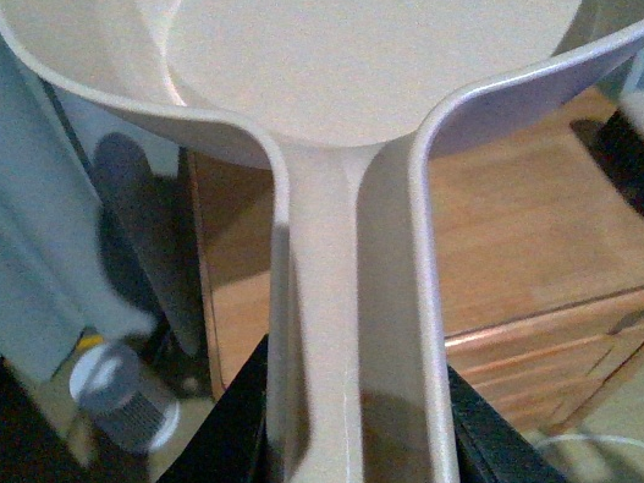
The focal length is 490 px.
closer to camera: the spot at pixel (365, 391) or the beige dustpan located at (373, 48)?

Out of the spot at pixel (365, 391) and the beige dustpan located at (373, 48), closest to the camera is the spot at pixel (365, 391).

Camera-to-small white-topped bin located at (126, 395) range?

Measured from the camera, the small white-topped bin located at (126, 395) is 71.1 centimeters away.

What's the camera depth reading for the spot at pixel (290, 410)?

The spot at pixel (290, 410) has a depth from the camera of 7.6 centimeters.

Find the distance between the spot at pixel (617, 55) and the camera.

The distance between the lens and the spot at pixel (617, 55) is 9.1 centimeters.

